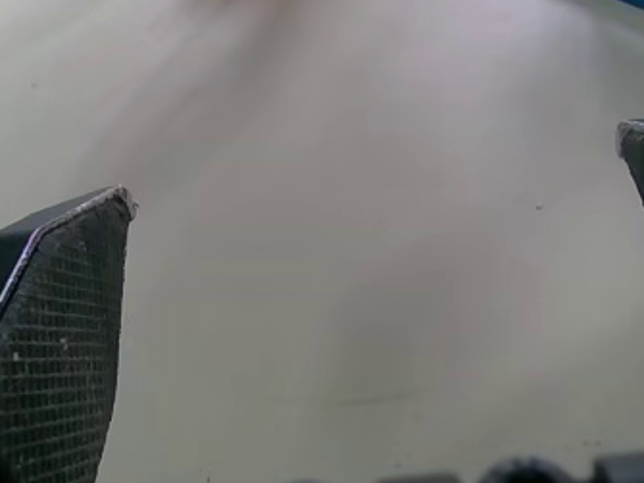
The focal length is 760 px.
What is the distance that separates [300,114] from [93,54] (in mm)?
136

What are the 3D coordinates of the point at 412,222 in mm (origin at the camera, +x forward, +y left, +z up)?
(202, -24, 5)

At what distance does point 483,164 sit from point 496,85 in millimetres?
34

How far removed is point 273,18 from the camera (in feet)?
0.976

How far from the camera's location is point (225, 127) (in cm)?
26.0

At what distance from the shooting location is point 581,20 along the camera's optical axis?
9.12 inches

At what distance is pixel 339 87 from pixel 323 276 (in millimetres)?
81

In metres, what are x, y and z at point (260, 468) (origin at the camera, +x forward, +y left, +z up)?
(0.171, 0.013, -0.049)

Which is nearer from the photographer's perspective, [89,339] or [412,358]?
[89,339]

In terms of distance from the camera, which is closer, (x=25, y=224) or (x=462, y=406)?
(x=25, y=224)

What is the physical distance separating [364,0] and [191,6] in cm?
8.9

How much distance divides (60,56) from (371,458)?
0.860 ft

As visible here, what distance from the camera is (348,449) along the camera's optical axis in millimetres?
167

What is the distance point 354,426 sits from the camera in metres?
0.170

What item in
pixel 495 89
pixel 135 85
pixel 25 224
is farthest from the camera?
pixel 135 85

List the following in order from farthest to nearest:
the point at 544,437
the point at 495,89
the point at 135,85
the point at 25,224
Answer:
the point at 135,85 → the point at 495,89 → the point at 544,437 → the point at 25,224

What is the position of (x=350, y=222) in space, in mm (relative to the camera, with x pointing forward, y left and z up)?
(210, -8, 6)

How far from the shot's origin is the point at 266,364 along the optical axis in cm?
18.8

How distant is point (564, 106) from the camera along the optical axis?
21.2 centimetres

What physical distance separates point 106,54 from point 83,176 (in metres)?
0.083

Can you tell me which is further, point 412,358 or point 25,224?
point 412,358

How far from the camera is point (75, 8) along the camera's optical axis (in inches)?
14.76

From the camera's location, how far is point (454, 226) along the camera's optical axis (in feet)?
0.646
